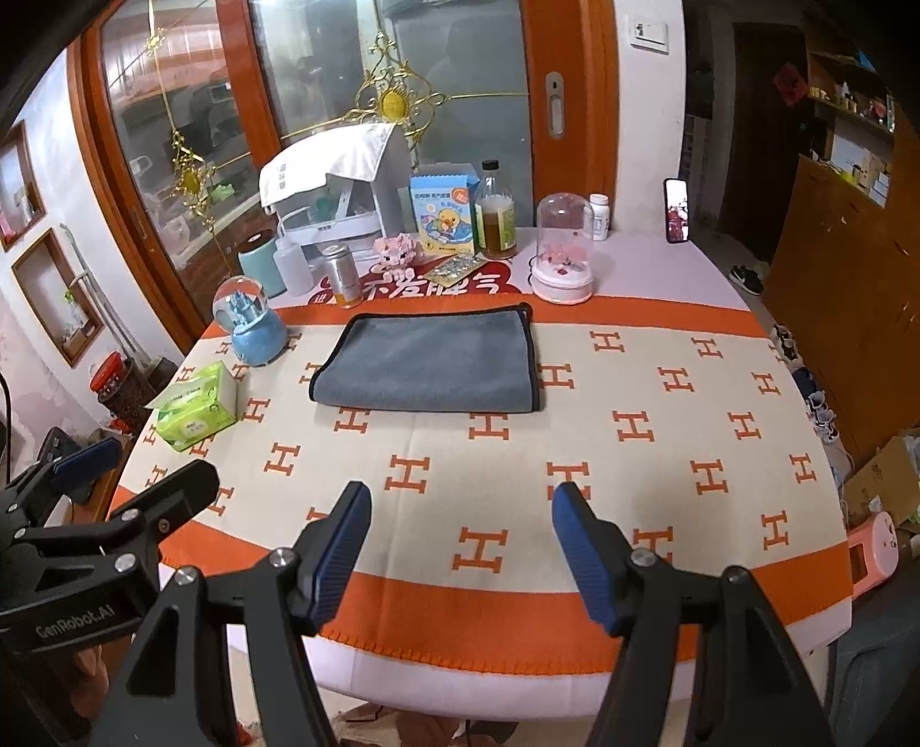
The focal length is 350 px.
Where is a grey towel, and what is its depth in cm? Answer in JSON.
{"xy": [471, 361], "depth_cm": 45.9}
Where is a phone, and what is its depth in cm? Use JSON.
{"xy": [675, 188], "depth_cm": 59.3}
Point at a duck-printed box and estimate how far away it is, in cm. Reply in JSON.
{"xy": [442, 190], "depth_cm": 58.1}
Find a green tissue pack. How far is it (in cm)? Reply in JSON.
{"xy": [196, 408], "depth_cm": 40.2}
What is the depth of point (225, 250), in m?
1.394
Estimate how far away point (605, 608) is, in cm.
7.1
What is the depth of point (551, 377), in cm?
44.2
